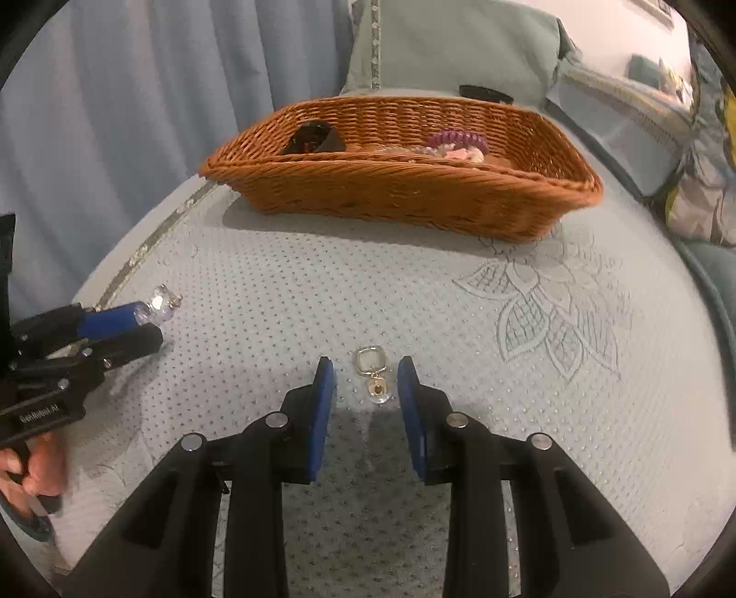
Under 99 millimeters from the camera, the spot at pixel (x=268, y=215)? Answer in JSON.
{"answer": false}
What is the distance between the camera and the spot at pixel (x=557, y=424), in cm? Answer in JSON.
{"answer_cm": 10.0}
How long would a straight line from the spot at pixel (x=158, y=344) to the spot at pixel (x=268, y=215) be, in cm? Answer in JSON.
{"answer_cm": 14.0}
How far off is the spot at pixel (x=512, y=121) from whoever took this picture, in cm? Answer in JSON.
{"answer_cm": 22.3}
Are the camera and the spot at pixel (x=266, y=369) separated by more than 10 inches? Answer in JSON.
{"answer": false}
